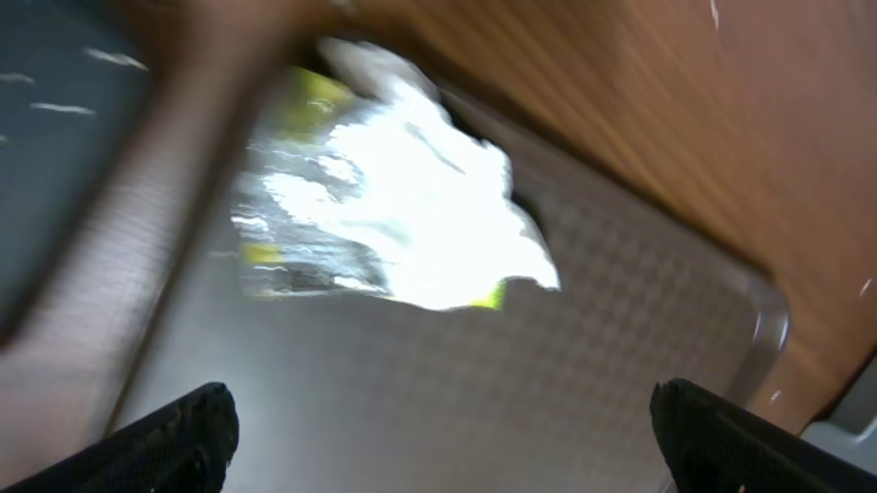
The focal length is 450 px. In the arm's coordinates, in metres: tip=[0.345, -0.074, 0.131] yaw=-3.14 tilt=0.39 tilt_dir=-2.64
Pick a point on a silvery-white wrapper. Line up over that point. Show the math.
Silvery-white wrapper: pixel (376, 203)
Spot straight below the gripper: (355, 259)
Offset right in the picture: about 0.009 m
Offset up in the picture: about 0.025 m
Picture right, in the arm's axes = (cos(yaw), sin(yaw)) = (cos(-3.14), sin(-3.14)) = (-1.000, -0.002)
Picture up, in the arm's axes = (-sin(yaw), cos(yaw)) = (0.002, -1.000)
Move = offset right * picture right + offset up * picture up = 0.009 * (-1.000, -0.002) + 0.025 * (0.002, -1.000) = (-0.009, -0.025) m
Target = tip + move = (0.345, -0.074) + (-0.009, -0.025) = (0.336, -0.099) m
Distance to move = sqrt((-0.009)^2 + (-0.025)^2) = 0.027 m
Already lined up (within 0.02 m)? 0.027 >= 0.02, so no
